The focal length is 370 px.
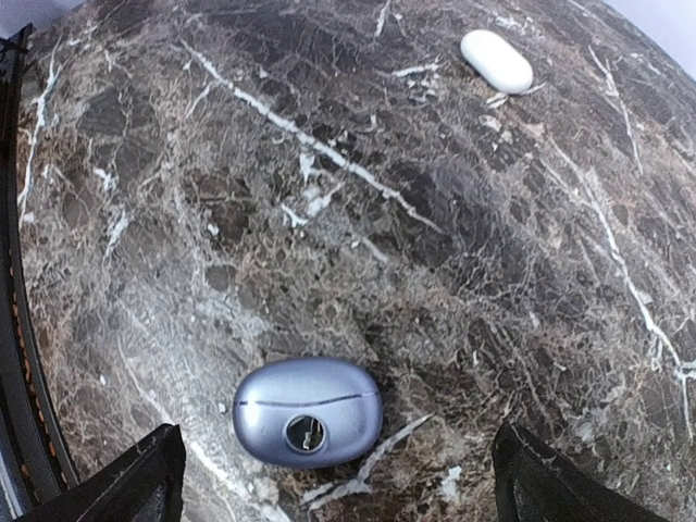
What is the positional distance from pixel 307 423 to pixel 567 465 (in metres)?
0.097

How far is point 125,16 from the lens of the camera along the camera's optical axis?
12.18 inches

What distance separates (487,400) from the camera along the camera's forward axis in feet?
0.534

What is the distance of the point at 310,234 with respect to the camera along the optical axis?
0.198m

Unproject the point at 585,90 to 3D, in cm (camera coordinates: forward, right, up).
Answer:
(25.0, 21.5, 14.8)

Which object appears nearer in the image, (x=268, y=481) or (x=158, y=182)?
(x=268, y=481)

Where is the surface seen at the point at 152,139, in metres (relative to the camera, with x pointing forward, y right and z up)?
(0.229, -0.129, 0.085)

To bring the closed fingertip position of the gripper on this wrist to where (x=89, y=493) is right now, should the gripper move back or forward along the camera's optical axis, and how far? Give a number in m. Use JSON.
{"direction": "back", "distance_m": 0.039}

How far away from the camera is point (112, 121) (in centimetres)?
23.9

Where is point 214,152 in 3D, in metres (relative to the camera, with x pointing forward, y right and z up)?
(0.222, -0.078, 0.069)

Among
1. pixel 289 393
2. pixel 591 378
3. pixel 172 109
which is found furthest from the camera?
pixel 172 109

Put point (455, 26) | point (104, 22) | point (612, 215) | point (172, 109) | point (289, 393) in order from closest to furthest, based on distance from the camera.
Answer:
1. point (289, 393)
2. point (612, 215)
3. point (172, 109)
4. point (455, 26)
5. point (104, 22)

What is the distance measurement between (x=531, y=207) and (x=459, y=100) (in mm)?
93

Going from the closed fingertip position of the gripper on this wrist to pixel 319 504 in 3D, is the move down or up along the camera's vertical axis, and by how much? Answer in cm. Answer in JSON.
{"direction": "down", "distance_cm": 5.9}

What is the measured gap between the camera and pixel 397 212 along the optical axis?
0.203 meters

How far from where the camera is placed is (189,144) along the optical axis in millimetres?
226

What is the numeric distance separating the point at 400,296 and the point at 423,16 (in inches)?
10.36

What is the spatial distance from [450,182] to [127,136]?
22.5 centimetres

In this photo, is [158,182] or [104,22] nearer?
[158,182]

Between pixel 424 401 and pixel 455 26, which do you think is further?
pixel 455 26

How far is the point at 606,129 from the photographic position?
0.761 feet

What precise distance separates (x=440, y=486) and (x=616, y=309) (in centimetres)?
14.3

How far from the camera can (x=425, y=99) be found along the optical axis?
23.8 cm

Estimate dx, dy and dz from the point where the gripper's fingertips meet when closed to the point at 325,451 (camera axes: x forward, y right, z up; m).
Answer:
(0.040, -0.005, -0.023)

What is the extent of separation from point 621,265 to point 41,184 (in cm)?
41.1

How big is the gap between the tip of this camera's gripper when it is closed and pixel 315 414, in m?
0.045

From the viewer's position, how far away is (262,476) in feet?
0.495
